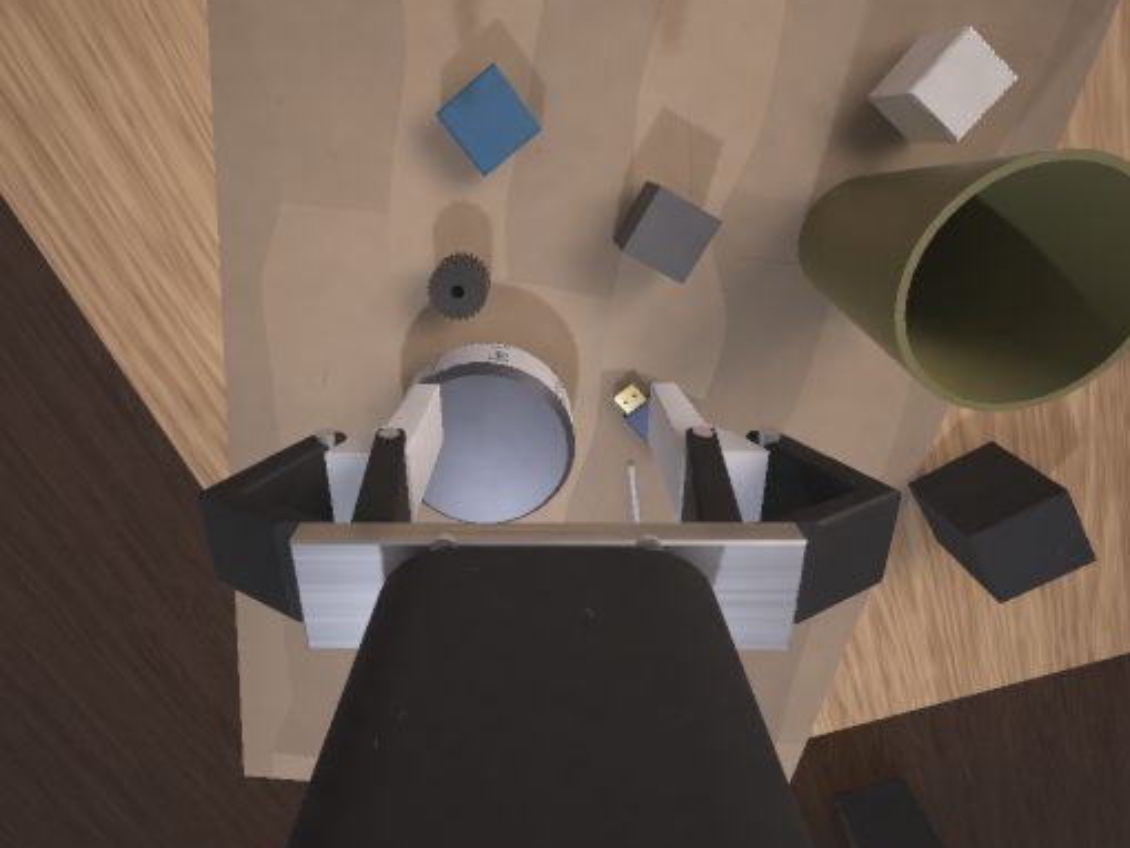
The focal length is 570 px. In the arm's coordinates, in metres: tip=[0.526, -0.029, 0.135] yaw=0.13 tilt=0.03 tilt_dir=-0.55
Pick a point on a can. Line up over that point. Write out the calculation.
Can: pixel (498, 433)
Going straight down, the gripper lands at: (538, 307)
Error right in the image ≈ -0.018 m
Error up in the image ≈ -0.048 m
Image right, in the arm's axes = (cos(yaw), sin(yaw)) = (cos(0.13), sin(0.13)) = (0.992, 0.130)
Image up, in the arm's axes = (-sin(yaw), cos(yaw)) = (-0.130, 0.992)
Move = error right × image right + error up × image up = -0.018 × (0.992, 0.130) + (-0.048) × (-0.130, 0.992) = (-0.012, -0.050) m
Goal = tip + move = (0.526, -0.029) + (-0.012, -0.050) = (0.514, -0.079) m
Distance to move = √((-0.012)² + (-0.050)²) = 0.051 m
Already lined up (within 0.02 m)? 0.051 ≥ 0.02, so no
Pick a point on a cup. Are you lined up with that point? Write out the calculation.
Cup: pixel (997, 269)
Going straight down, the gripper lands at: (538, 307)
Error right in the image ≈ 0.181 m
Error up in the image ≈ 0.026 m
Image right, in the arm's axes = (cos(yaw), sin(yaw)) = (cos(0.13), sin(0.13)) = (0.992, 0.130)
Image up, in the arm's axes = (-sin(yaw), cos(yaw)) = (-0.130, 0.992)
Move = error right × image right + error up × image up = 0.181 × (0.992, 0.130) + 0.026 × (-0.130, 0.992) = (0.176, 0.049) m
Goal = tip + move = (0.526, -0.029) + (0.176, 0.049) = (0.702, 0.020) m
Distance to move = √(0.176² + 0.049²) = 0.183 m
Lined up (within 0.02 m)? 0.183 ≥ 0.02, so no
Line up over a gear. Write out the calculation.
Gear: pixel (460, 276)
Going straight down, the gripper lands at: (538, 307)
Error right in the image ≈ -0.033 m
Error up in the image ≈ 0.022 m
Image right, in the arm's axes = (cos(yaw), sin(yaw)) = (cos(0.13), sin(0.13)) = (0.992, 0.130)
Image up, in the arm's axes = (-sin(yaw), cos(yaw)) = (-0.130, 0.992)
Move = error right × image right + error up × image up = -0.033 × (0.992, 0.130) + 0.022 × (-0.130, 0.992) = (-0.036, 0.018) m
Goal = tip + move = (0.526, -0.029) + (-0.036, 0.018) = (0.490, -0.011) m
Distance to move = √((-0.036)² + 0.018²) = 0.040 m
Already lined up (within 0.02 m)? 0.040 ≥ 0.02, so no
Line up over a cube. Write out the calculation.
Cube: pixel (667, 231)
Going straight down, the gripper lands at: (538, 307)
Error right in the image ≈ 0.053 m
Error up in the image ≈ 0.041 m
Image right, in the arm's axes = (cos(yaw), sin(yaw)) = (cos(0.13), sin(0.13)) = (0.992, 0.130)
Image up, in the arm's axes = (-sin(yaw), cos(yaw)) = (-0.130, 0.992)
Move = error right × image right + error up × image up = 0.053 × (0.992, 0.130) + 0.041 × (-0.130, 0.992) = (0.047, 0.048) m
Goal = tip + move = (0.526, -0.029) + (0.047, 0.048) = (0.573, 0.019) m
Distance to move = √(0.047² + 0.048²) = 0.067 m
Already lined up (within 0.02 m)? 0.067 ≥ 0.02, so no
